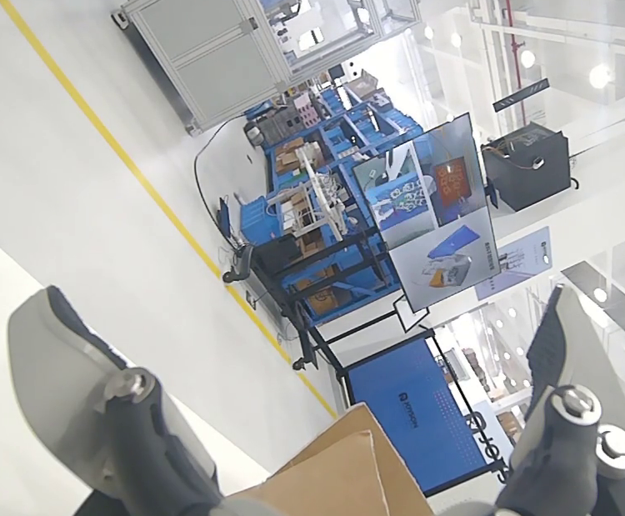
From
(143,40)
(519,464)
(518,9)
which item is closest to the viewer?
(519,464)

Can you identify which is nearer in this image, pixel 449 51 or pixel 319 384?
pixel 319 384

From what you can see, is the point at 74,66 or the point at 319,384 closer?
the point at 74,66

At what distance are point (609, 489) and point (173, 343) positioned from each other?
1.945 meters

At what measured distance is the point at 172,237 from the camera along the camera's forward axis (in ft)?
7.522

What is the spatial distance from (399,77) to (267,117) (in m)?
2.806

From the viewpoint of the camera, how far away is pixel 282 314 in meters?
3.334

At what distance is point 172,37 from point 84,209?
1592 millimetres

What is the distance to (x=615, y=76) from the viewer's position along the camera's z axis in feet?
12.893

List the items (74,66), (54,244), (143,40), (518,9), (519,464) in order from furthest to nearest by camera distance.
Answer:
(518,9) → (143,40) → (74,66) → (54,244) → (519,464)

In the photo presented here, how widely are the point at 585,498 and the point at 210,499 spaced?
7.3 centimetres

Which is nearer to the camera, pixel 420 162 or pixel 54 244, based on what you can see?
pixel 54 244

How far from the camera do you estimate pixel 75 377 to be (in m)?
0.101

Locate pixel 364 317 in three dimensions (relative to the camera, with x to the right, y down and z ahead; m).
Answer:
(0.497, 0.565, 3.780)

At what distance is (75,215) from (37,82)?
58.6 centimetres

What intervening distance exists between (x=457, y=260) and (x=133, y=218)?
1954mm

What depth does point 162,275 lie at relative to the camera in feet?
6.612

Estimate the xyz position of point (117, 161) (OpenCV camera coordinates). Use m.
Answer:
(-0.940, -0.468, 2.044)

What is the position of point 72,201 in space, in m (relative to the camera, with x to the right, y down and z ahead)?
(-0.920, -0.217, 1.629)

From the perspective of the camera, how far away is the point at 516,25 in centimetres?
484.6

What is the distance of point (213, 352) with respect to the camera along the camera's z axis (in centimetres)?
213.8

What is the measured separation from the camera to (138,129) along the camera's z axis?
2383 mm

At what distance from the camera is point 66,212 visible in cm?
157.1
